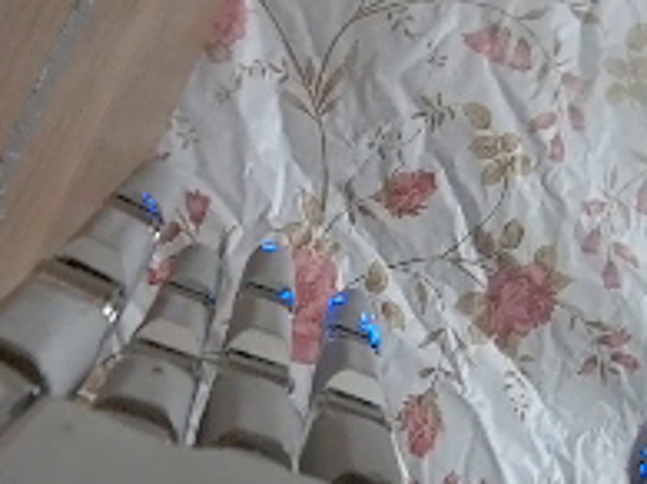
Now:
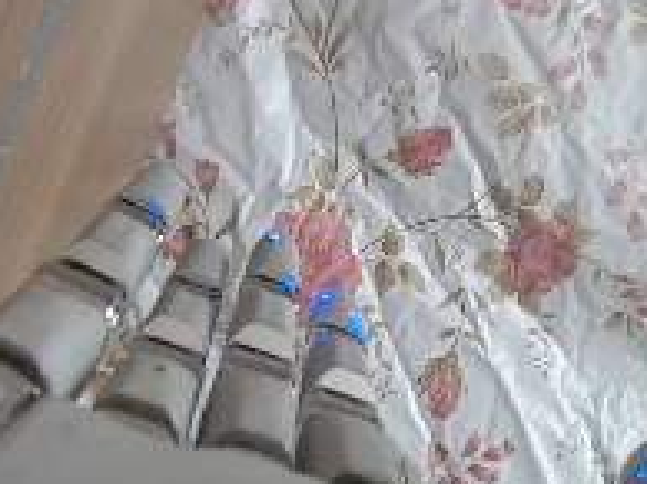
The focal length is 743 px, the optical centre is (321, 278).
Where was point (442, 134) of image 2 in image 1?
[427, 178]
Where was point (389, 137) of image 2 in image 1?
[376, 179]
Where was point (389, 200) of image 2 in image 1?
[374, 239]
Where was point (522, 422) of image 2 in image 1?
[498, 462]
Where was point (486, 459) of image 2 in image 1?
out of view
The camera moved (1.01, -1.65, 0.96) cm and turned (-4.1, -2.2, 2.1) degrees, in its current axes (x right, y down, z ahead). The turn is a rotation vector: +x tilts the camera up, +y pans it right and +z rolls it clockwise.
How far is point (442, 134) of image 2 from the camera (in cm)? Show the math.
Same point in image 1: (427, 178)
Lens distortion: small, but non-square pixels can throw off triangulation
Estimated depth ≈ 55.2 cm
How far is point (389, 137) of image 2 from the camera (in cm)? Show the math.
Same point in image 1: (376, 179)
Lens distortion: small, but non-square pixels can throw off triangulation
Estimated depth ≈ 55.5 cm
